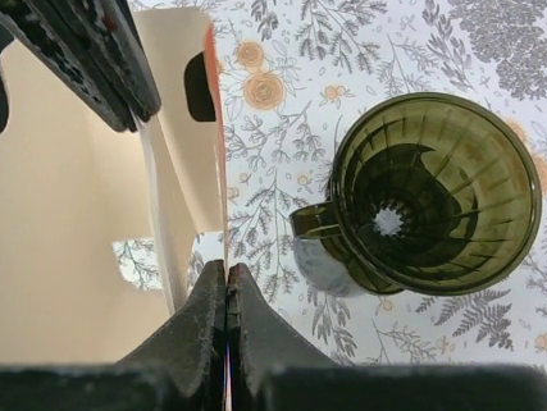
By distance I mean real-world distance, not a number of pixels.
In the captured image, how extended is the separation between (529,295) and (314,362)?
45.4 centimetres

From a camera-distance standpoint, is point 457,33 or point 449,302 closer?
point 449,302

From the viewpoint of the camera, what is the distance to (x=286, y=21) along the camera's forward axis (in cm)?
50.9

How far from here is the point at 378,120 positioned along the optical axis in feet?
0.887

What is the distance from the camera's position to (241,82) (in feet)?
1.603

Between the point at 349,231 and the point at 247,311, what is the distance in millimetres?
157

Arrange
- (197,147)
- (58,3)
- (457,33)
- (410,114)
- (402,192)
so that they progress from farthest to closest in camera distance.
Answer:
(457,33), (402,192), (410,114), (197,147), (58,3)

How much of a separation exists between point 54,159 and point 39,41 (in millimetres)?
108

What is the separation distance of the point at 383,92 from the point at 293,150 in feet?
0.355

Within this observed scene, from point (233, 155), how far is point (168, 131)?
25.9 centimetres

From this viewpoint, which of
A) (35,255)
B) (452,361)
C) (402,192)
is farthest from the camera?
(452,361)

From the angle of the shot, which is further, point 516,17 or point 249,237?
point 516,17

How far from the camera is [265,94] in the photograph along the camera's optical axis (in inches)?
19.22

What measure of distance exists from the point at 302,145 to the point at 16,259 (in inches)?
13.83

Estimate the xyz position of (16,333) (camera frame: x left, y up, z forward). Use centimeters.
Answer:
(7.9, -3.9, 14.6)

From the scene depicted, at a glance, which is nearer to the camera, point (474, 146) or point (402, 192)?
point (474, 146)

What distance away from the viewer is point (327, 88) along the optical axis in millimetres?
496

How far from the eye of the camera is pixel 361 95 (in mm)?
498

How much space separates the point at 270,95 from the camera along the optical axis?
488 millimetres

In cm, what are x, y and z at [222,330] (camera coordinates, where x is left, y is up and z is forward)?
(1.0, -2.4, 9.5)

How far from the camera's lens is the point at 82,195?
20.2cm

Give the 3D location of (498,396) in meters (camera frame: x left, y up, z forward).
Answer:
(-0.015, -0.013, 0.034)

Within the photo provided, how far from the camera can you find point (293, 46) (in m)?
0.503
